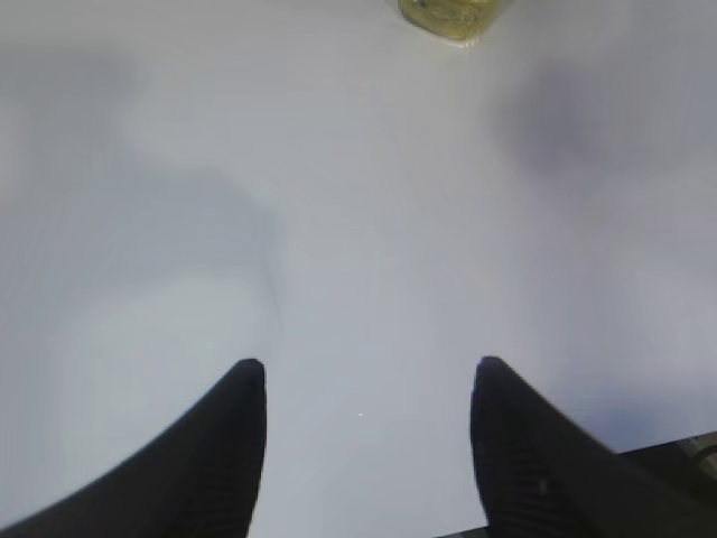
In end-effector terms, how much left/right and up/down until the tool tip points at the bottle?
55 mm to the right; 83 mm up
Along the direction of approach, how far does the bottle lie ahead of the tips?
271 mm
